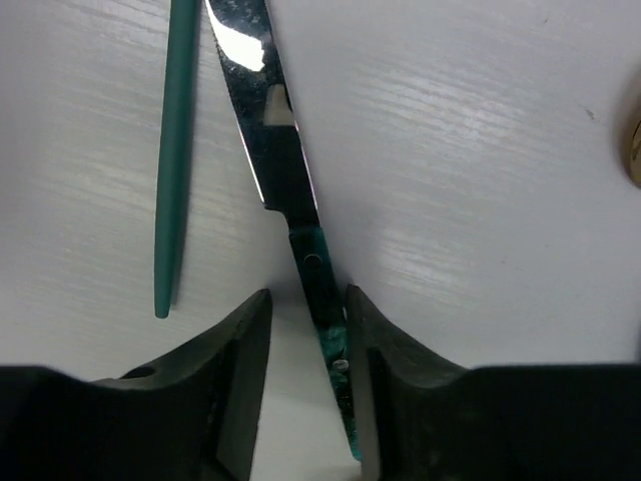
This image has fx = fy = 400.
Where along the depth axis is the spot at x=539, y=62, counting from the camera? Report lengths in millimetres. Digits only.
119
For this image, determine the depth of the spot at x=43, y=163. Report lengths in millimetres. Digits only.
129
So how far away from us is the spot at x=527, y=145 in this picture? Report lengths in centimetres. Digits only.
12.9
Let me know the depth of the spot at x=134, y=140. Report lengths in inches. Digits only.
5.0
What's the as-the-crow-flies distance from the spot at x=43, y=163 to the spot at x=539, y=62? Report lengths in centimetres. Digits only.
16.0
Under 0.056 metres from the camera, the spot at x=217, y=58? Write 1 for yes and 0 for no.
0
